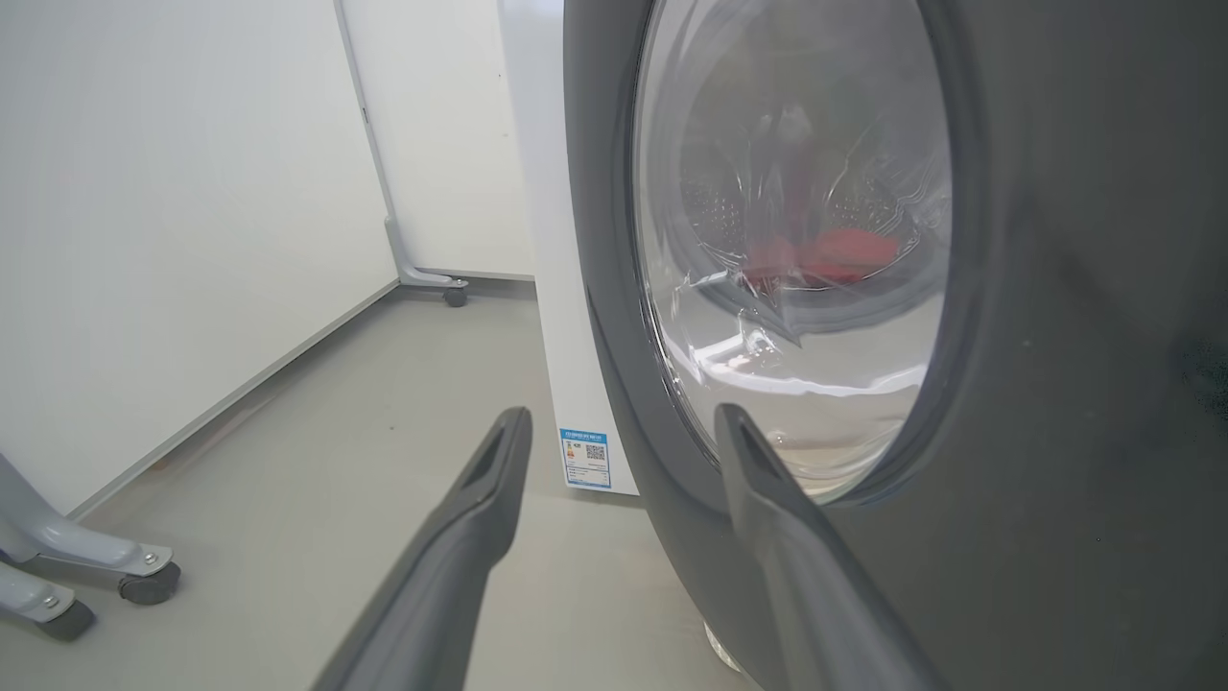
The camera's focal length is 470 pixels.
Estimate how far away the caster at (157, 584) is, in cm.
53.2
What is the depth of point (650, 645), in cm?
49.8
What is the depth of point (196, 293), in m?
0.741
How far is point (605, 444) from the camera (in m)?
0.585
